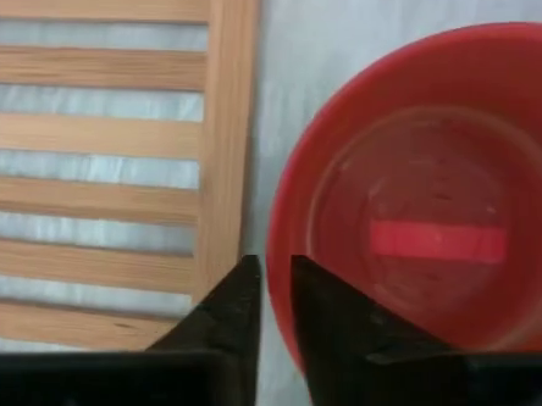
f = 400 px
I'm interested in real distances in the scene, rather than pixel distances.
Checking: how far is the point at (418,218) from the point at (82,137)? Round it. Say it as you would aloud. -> thirteen centimetres
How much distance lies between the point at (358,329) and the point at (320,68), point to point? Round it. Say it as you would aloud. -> eleven centimetres
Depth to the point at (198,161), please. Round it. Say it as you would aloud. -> fifteen centimetres
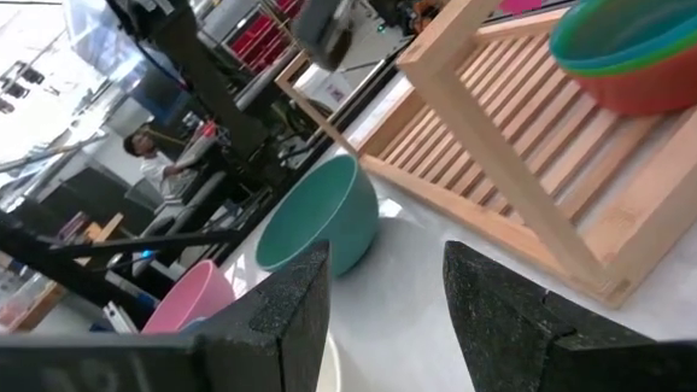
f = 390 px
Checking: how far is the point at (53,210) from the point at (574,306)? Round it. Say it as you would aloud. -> three hundred ninety-nine centimetres
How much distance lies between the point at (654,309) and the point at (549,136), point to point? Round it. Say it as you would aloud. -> seventeen centimetres
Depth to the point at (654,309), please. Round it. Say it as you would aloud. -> eighteen centimetres
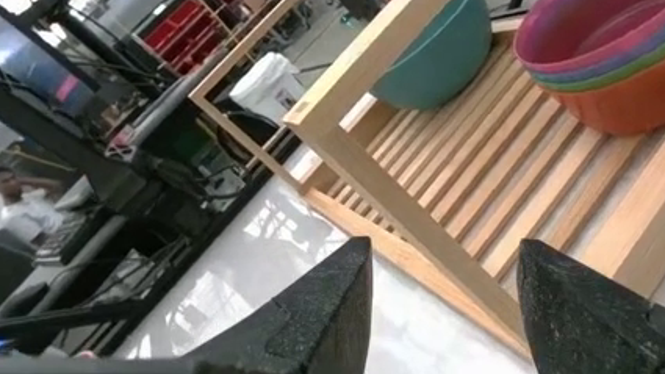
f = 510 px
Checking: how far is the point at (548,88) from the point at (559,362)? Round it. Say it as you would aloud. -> twenty-two centimetres
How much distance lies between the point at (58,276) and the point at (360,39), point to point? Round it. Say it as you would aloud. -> one hundred eight centimetres
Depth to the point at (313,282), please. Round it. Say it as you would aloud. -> eight centimetres
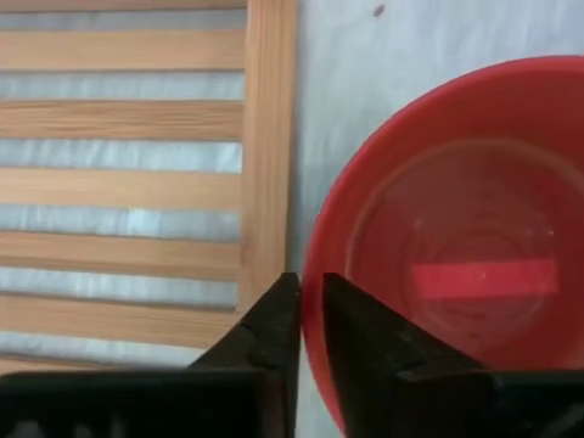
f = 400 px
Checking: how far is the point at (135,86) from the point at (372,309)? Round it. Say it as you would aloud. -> thirteen centimetres
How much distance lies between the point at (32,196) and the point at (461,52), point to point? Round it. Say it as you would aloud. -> seventeen centimetres
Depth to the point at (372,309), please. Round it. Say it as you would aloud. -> eight centimetres
